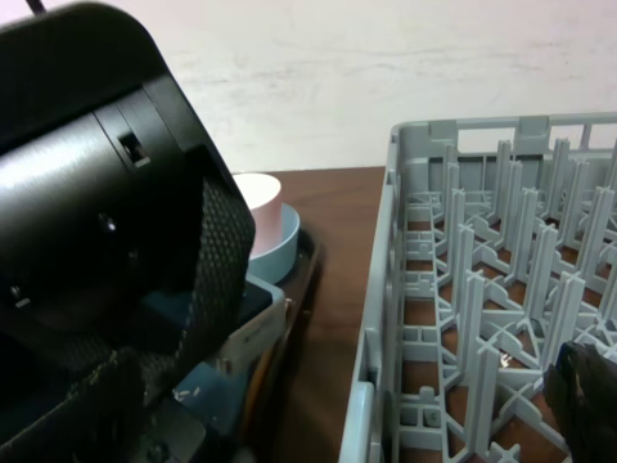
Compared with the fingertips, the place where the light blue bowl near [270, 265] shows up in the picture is higher.
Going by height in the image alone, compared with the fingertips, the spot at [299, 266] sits higher.
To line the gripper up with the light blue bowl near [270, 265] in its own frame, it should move 0.062m to the left and 0.109m down.
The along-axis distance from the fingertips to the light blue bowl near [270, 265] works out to 0.248m.
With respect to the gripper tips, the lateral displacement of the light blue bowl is 0.062m to the left.
